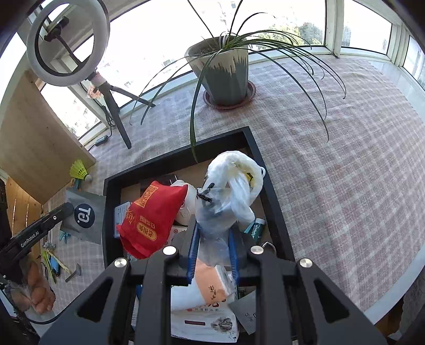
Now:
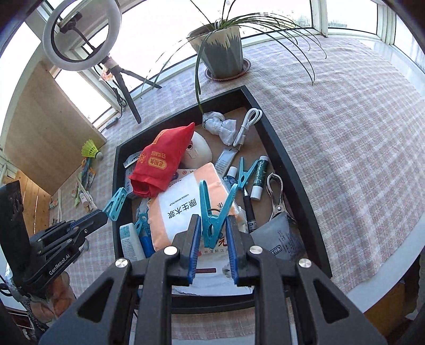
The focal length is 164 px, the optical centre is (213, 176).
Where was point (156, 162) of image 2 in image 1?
[146, 231]
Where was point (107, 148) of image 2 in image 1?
[97, 170]
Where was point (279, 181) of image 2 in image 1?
[273, 248]
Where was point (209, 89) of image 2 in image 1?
[207, 117]
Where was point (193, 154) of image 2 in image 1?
[185, 213]
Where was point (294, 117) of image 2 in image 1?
[299, 168]
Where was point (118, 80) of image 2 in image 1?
[107, 98]
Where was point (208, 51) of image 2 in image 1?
[210, 75]
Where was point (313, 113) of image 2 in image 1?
[320, 163]
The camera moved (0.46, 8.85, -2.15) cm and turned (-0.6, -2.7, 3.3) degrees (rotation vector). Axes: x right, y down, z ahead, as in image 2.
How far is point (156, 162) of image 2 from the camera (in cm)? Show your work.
In image 1: (146, 231)
Lens distortion: too large to triangulate
Depth by eye ≈ 21.0 cm
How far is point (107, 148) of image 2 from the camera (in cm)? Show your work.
In image 1: (97, 170)
Lens distortion: too large to triangulate
Depth by eye ≈ 44.2 cm
